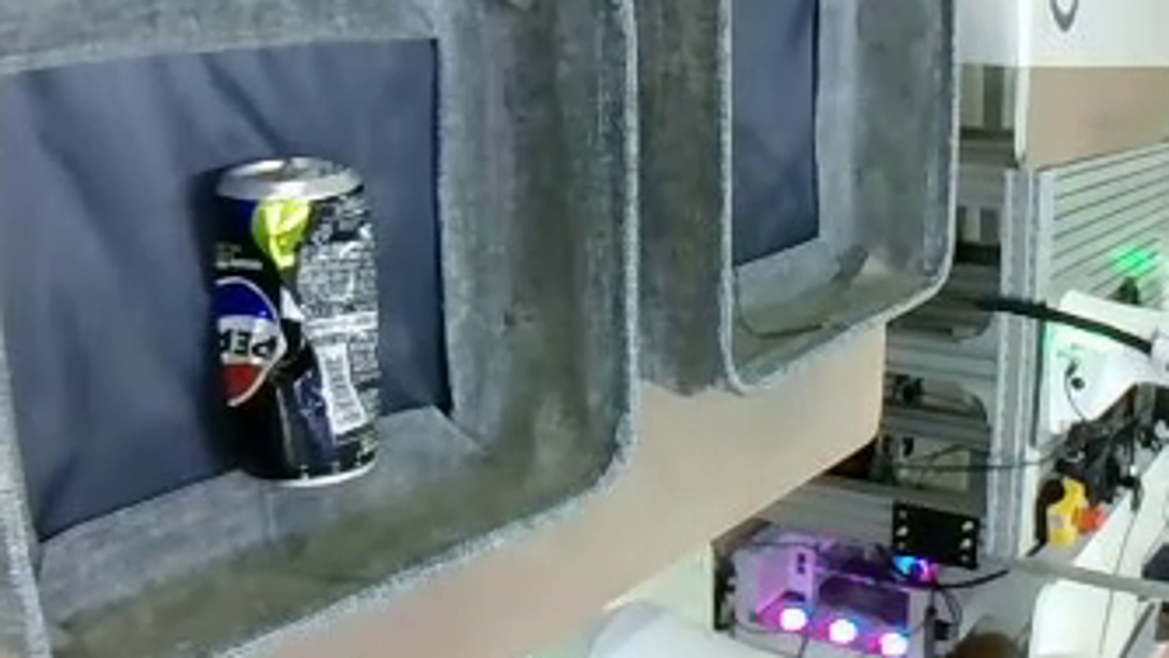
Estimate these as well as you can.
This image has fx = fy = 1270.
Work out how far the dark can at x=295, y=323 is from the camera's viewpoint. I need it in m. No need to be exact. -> 0.43 meters.
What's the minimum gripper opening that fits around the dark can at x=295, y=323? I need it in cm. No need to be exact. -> 6 centimeters.
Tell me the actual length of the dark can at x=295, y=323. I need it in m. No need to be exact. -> 0.12 meters.
